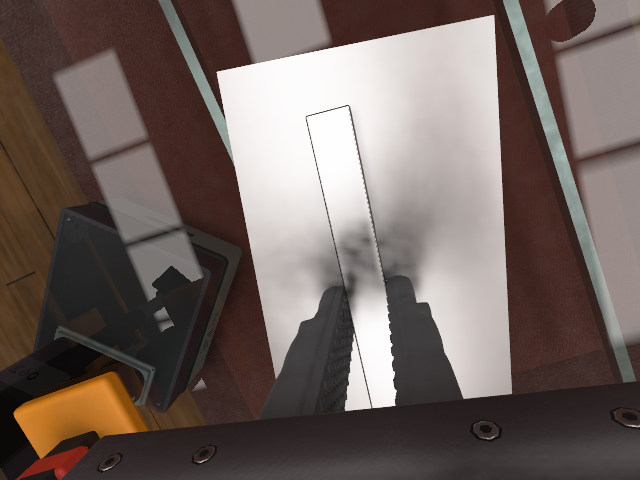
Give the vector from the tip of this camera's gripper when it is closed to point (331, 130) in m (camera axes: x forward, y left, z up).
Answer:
(-0.023, 0.020, 0.079)

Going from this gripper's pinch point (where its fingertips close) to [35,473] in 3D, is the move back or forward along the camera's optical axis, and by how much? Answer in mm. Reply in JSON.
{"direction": "forward", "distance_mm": 28}

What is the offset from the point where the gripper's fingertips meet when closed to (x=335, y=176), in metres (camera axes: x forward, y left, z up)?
(-0.019, 0.018, 0.060)

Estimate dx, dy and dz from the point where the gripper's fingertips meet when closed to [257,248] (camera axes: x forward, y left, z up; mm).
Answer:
(2, 56, 27)

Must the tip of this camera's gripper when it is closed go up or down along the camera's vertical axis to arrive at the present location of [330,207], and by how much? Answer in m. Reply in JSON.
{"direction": "up", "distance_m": 0.047}

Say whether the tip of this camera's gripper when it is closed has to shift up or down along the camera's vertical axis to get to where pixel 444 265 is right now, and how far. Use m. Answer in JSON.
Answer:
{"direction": "up", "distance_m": 0.020}

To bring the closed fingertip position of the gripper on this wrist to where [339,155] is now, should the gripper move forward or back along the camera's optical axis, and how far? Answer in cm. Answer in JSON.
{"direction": "back", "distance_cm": 2.1}

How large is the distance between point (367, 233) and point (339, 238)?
1.3 cm

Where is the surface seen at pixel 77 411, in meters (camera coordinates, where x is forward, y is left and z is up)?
(0.232, 0.154, -0.109)

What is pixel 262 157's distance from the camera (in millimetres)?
172

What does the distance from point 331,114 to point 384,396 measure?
0.14 meters

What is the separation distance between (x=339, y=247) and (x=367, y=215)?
0.02m

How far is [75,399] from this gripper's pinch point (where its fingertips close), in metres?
0.20

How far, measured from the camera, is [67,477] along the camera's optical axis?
71mm

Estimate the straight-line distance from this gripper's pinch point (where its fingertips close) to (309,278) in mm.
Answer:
33

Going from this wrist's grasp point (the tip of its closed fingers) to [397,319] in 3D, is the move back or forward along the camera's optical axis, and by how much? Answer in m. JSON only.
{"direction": "back", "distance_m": 0.051}

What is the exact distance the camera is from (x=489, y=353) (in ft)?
0.59

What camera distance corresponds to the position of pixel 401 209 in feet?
0.55

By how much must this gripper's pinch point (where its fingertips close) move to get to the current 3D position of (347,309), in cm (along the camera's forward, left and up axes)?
(-0.7, 1.2, -0.2)

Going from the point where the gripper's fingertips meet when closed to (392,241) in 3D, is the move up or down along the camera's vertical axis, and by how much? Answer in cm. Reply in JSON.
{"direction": "up", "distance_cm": 3.1}
